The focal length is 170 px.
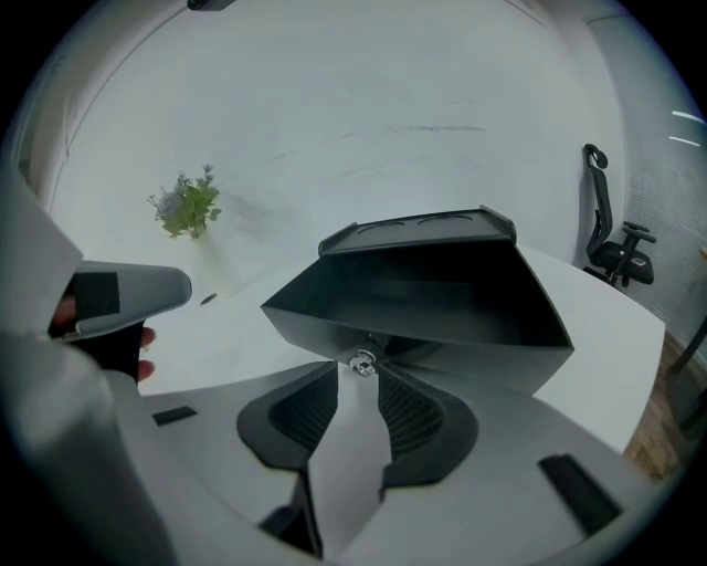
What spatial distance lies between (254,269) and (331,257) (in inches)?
16.20

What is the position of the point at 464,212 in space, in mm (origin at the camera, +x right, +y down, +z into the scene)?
(173, -110, 232)

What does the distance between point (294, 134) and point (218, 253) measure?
0.376m

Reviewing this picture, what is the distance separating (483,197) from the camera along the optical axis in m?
0.494

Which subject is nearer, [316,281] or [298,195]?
[316,281]

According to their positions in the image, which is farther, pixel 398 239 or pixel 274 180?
pixel 274 180

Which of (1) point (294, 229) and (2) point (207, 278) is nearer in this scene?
(2) point (207, 278)

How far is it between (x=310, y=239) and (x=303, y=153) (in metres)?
0.249

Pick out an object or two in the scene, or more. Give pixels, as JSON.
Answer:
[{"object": "small metal knob", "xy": [362, 364]}]

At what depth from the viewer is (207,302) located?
397 mm

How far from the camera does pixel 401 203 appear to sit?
480mm

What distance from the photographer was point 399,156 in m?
0.417

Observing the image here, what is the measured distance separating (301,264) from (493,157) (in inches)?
30.74

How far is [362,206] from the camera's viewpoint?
1.539 ft

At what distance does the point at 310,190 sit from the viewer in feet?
1.414

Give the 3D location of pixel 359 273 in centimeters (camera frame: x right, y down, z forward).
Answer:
(0.4, -1.1, 23.0)

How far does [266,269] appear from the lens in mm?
494

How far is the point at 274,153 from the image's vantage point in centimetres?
36.9
